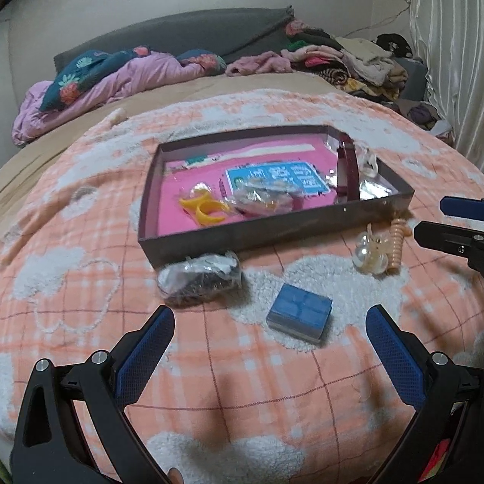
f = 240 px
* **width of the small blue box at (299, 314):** 4.1 cm
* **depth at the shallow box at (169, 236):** 18.1 cm
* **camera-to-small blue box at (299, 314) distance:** 16.3 cm
